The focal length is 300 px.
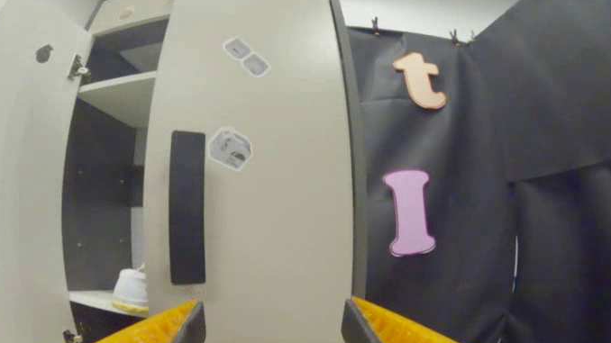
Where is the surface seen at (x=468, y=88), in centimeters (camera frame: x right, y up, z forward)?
(67.9, 39.3, 101.4)

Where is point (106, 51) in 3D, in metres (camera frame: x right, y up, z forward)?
(-0.431, 0.323, 0.486)

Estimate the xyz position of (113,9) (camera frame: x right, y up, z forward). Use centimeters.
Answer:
(-39.7, 42.4, 43.5)

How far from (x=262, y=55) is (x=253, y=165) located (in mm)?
182

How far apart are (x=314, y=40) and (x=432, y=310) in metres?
0.976

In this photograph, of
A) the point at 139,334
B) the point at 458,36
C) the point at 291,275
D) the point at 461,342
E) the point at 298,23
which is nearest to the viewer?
the point at 139,334

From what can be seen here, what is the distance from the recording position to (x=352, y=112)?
39.6 centimetres

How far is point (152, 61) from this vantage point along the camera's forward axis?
60.7 centimetres

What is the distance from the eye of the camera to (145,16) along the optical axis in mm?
432

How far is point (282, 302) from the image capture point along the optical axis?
1.035 ft

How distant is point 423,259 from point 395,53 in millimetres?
892

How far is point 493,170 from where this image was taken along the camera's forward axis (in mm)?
922

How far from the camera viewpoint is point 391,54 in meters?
1.062

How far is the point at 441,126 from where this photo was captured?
0.955 m

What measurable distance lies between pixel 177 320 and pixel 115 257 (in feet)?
1.881

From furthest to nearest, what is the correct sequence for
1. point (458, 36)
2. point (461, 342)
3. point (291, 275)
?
1. point (458, 36)
2. point (461, 342)
3. point (291, 275)

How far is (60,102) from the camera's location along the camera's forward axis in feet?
1.187

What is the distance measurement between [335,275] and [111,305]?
36.6cm

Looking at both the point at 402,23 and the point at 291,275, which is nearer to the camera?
the point at 291,275

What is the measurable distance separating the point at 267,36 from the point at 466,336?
4.033ft

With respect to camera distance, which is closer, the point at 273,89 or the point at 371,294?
the point at 273,89

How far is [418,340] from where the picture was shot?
3.61 inches
